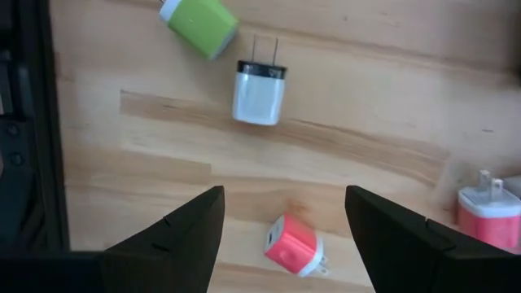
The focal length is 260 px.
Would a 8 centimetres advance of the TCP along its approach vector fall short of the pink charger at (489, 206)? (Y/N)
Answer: N
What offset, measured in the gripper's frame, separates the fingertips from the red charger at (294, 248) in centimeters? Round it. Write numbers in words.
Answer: Right by one centimetre, then down by seven centimetres, then forward by five centimetres
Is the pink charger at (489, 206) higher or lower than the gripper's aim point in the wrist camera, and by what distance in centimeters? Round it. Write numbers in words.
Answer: Down by four centimetres
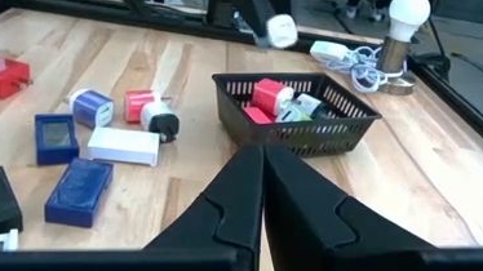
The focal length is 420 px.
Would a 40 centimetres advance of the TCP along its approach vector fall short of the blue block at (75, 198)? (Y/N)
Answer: N
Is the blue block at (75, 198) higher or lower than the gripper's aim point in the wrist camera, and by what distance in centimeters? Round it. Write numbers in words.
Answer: Down by twelve centimetres
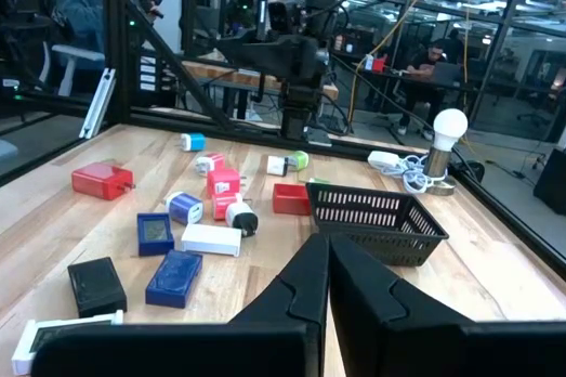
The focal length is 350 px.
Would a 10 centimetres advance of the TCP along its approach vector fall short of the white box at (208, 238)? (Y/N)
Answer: Y
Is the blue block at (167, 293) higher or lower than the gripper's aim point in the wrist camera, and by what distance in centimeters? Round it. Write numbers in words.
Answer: Down by thirteen centimetres
